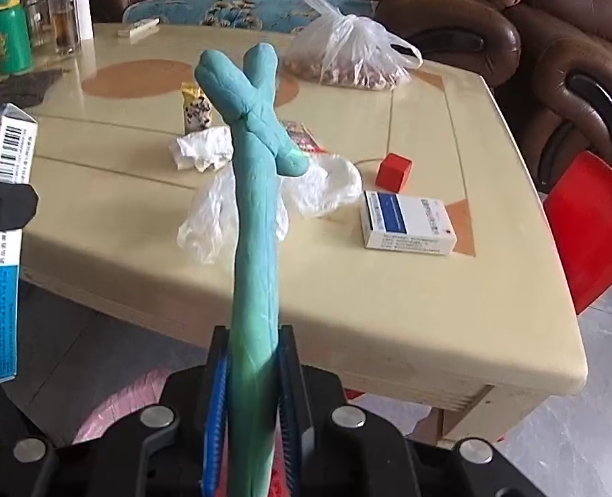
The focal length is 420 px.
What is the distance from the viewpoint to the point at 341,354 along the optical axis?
1.064ft

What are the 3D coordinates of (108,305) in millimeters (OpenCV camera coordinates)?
(-188, 57, 364)

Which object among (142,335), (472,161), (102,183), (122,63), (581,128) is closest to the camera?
(102,183)

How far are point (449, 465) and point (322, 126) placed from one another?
1.666ft

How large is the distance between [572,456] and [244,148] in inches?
36.63

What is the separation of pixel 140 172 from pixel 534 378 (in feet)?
1.43

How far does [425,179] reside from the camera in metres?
0.47

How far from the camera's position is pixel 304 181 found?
0.36 metres

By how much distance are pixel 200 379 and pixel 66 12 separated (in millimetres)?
925

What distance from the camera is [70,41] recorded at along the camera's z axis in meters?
0.72

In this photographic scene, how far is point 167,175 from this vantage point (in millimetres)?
418

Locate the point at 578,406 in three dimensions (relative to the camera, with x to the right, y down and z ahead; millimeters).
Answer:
(641, 362, 753)

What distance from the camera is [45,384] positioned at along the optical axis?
0.66 meters

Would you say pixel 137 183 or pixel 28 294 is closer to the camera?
pixel 137 183

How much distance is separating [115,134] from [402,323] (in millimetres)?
408

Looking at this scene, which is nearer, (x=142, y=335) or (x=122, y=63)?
(x=122, y=63)

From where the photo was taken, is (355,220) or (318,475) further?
(355,220)

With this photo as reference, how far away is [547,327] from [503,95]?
4.396 ft

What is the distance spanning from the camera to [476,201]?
1.483 ft

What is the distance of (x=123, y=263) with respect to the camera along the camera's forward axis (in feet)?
1.06

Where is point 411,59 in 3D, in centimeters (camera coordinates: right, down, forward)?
(18.1, -30.8, 61.9)

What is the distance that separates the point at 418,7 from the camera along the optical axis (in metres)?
1.09

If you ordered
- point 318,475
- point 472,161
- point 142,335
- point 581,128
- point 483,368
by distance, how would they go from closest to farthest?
point 318,475 < point 483,368 < point 472,161 < point 142,335 < point 581,128
